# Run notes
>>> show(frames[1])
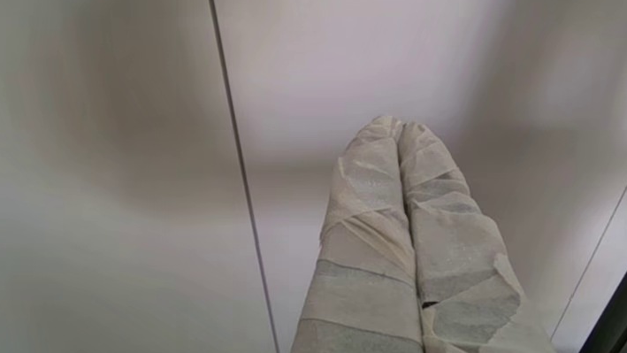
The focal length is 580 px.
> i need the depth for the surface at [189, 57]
20.4 in
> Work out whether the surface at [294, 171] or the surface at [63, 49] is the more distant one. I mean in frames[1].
the surface at [294, 171]
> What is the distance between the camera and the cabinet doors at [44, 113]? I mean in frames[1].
21.8 in
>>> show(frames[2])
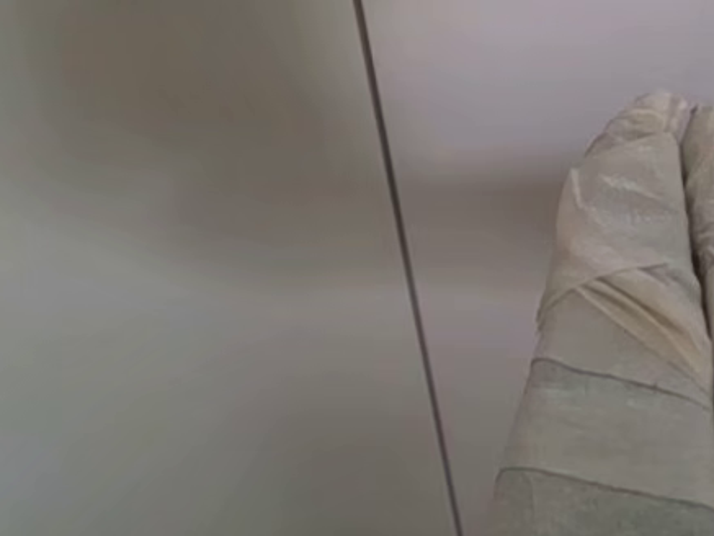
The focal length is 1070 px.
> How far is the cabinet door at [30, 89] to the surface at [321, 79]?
5.8 in
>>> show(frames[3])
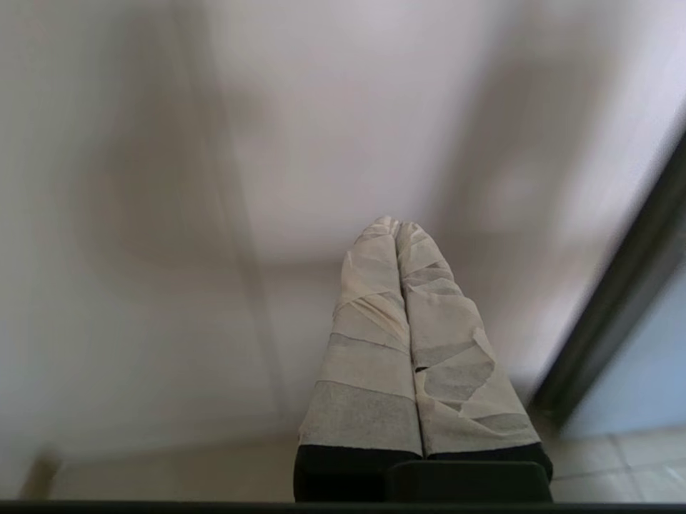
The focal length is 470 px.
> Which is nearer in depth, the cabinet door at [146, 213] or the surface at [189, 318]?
the cabinet door at [146, 213]
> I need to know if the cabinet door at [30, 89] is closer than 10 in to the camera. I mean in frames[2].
no
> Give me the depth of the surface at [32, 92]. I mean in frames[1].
21.0 in
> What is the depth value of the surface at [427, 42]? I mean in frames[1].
20.4 in
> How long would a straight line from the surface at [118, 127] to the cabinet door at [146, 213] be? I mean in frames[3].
4.1 in
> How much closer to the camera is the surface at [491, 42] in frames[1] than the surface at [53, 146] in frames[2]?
3.7 in
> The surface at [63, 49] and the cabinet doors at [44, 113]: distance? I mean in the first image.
3.1 in
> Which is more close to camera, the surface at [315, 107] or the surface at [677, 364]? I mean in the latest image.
the surface at [315, 107]
